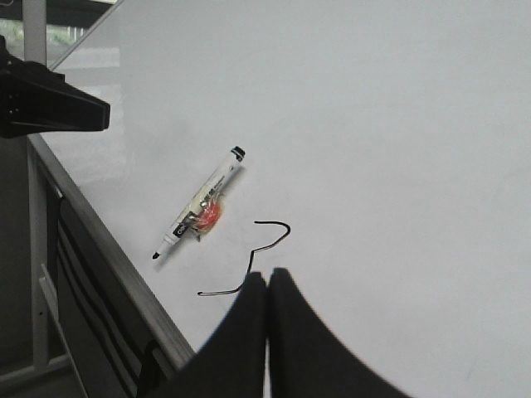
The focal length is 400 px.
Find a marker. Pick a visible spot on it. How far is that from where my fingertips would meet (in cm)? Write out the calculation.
Where the fingertips would meet: pixel (271, 300), depth ≈ 11.7 cm
Marker: pixel (220, 177), depth ≈ 40.4 cm
Forward = object depth − fingertip depth = 40.4 − 11.7 = 28.7 cm
Right of the fingertips ≈ -4.9 cm
Down from the fingertips ≈ -4.4 cm
Straight-line distance = √(forward² + right² + down²) = √(28.7² + (-4.9)² + (-4.4)²) = 29.4 cm
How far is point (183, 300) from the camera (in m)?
0.376
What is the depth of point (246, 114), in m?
0.477
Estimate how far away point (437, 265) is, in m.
0.290
